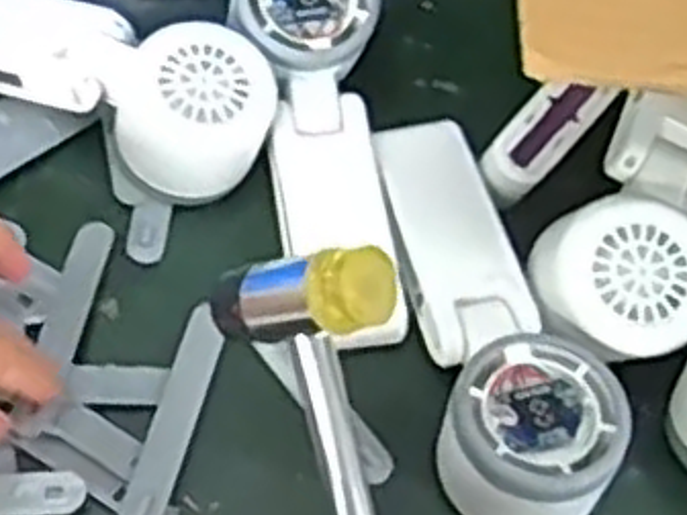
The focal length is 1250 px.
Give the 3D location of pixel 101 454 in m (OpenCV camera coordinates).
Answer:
(-0.088, 0.071, 0.452)

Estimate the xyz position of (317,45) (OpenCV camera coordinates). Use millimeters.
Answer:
(-10, -85, 497)

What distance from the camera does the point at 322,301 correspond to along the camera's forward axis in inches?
14.12

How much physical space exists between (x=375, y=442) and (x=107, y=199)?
0.15 meters

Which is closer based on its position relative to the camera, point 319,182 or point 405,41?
point 319,182

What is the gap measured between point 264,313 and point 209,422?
10.9 cm

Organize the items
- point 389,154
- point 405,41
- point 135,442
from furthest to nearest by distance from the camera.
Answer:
point 405,41 > point 389,154 > point 135,442

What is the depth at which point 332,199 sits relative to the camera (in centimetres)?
49.3

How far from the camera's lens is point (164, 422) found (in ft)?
1.52

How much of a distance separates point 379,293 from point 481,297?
130mm

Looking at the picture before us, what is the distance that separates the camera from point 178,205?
0.51 meters

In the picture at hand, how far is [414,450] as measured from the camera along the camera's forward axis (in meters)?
0.48

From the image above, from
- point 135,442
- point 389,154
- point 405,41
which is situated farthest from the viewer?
point 405,41

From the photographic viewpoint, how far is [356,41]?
0.50 m

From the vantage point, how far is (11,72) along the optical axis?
1.613ft

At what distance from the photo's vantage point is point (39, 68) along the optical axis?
489mm

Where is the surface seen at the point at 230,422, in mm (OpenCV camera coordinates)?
(-43, 62, 473)

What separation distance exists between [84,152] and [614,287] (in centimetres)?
21.8

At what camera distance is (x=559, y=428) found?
1.433 feet

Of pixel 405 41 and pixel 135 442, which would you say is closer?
pixel 135 442

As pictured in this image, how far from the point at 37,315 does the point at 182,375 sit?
0.06 meters

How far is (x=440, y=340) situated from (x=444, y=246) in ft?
0.12
